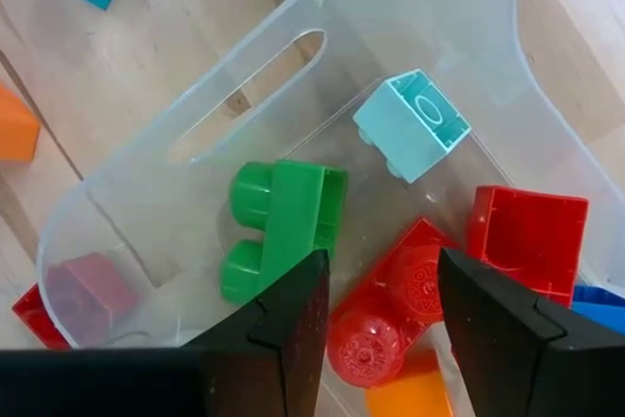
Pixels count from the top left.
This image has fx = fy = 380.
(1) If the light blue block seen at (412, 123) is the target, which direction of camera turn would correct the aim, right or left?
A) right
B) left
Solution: A
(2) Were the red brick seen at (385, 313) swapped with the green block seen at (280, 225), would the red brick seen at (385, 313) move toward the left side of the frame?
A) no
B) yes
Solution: B
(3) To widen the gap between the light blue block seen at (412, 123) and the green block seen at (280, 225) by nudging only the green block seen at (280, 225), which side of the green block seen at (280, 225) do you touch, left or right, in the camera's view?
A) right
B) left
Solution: A
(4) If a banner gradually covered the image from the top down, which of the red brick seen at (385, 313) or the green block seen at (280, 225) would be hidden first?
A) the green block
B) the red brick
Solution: A
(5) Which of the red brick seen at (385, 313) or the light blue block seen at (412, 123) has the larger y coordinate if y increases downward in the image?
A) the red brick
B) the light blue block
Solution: A
